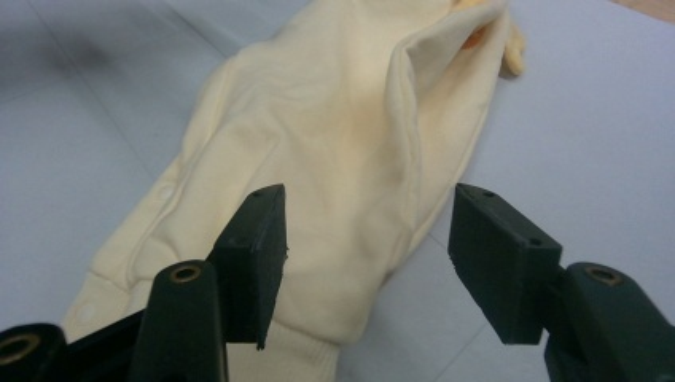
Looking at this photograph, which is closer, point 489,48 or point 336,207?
point 336,207

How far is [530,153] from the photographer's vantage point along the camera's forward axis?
8.32 inches

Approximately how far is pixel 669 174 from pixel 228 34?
1.058 ft

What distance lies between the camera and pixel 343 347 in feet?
0.49

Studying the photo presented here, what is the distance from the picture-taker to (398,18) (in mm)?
241

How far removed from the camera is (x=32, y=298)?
164mm

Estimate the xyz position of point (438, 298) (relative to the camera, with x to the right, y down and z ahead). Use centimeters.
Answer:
(4.8, 5.0, 16.3)

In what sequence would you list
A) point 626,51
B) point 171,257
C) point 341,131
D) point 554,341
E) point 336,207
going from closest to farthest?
point 554,341 → point 171,257 → point 336,207 → point 341,131 → point 626,51

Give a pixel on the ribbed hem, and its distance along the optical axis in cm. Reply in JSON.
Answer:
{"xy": [308, 350], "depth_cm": 14.2}

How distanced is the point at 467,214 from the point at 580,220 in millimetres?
137

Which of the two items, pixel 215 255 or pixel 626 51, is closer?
pixel 215 255

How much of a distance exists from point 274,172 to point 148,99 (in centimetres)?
13.7

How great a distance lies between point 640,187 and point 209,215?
23.5cm

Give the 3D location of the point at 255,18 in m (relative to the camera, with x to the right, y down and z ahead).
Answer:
(-0.071, -0.153, 0.303)

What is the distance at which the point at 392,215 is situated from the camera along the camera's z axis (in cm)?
16.1

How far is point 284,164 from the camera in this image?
0.569ft

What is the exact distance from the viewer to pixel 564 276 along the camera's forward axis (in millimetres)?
67

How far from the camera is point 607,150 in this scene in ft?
0.70
